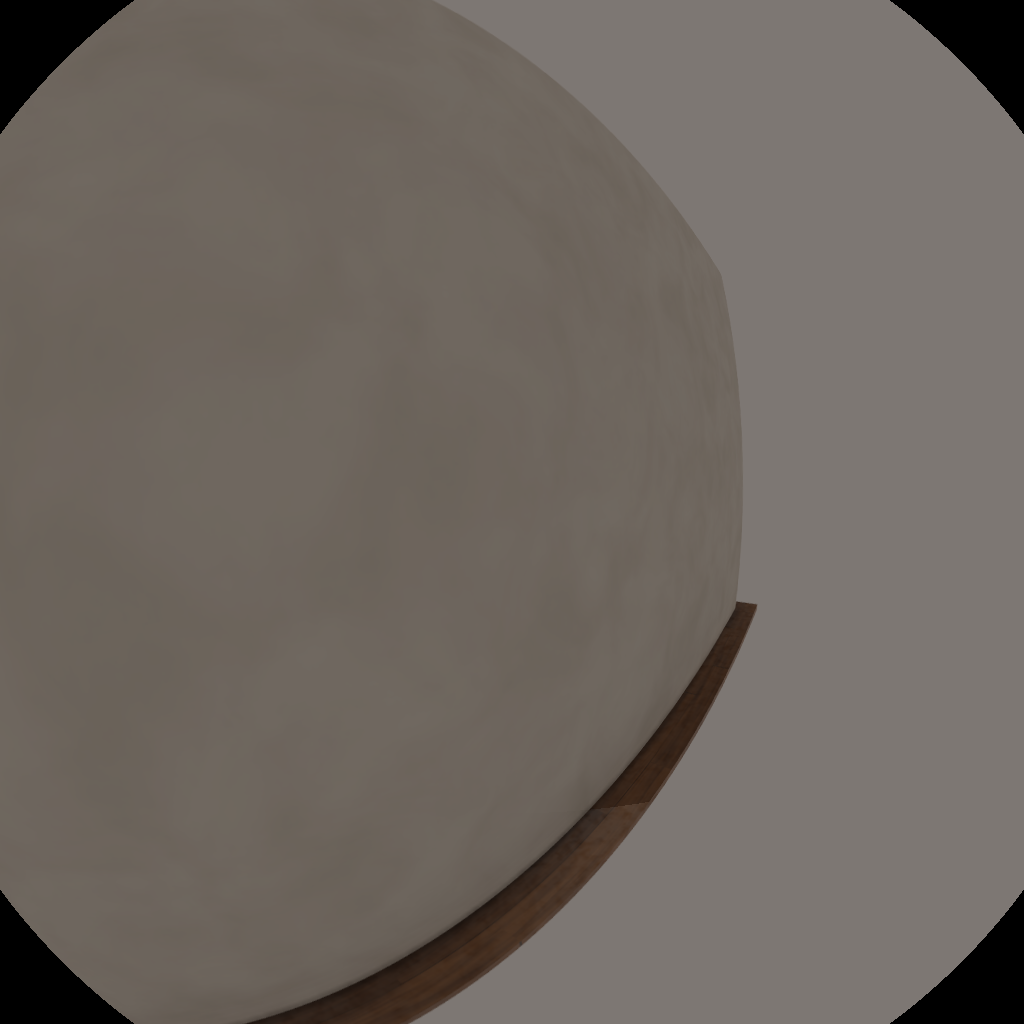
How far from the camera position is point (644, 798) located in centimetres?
107.9

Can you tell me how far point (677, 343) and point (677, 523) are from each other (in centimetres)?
72.7

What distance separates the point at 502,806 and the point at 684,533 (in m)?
1.181

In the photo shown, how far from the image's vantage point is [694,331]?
5.092 feet

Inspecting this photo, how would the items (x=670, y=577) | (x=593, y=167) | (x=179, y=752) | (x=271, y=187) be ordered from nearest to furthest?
(x=179, y=752) < (x=271, y=187) < (x=593, y=167) < (x=670, y=577)

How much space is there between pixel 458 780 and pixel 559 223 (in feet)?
4.185

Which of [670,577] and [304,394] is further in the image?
[670,577]

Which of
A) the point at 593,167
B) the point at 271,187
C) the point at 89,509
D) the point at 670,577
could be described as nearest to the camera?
the point at 89,509

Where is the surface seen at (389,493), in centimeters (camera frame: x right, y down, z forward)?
(-16.9, -2.6, 51.2)

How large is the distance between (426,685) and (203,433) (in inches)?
19.18

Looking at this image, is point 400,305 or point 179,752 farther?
point 400,305

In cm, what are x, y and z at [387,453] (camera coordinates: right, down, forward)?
(-17.1, -8.1, 50.6)

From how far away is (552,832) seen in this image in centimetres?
90.6

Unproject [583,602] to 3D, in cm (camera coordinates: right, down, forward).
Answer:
(17.1, 21.7, 89.2)

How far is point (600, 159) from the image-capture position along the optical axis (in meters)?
0.931

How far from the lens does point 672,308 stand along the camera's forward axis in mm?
1328

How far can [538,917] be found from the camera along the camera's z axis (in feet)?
2.104

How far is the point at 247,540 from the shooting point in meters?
0.371

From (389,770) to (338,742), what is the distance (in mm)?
120

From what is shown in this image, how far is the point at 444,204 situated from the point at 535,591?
0.763m

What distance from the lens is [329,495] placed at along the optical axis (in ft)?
1.468

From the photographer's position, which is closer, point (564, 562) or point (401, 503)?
point (401, 503)

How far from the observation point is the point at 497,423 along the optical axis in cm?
65.5
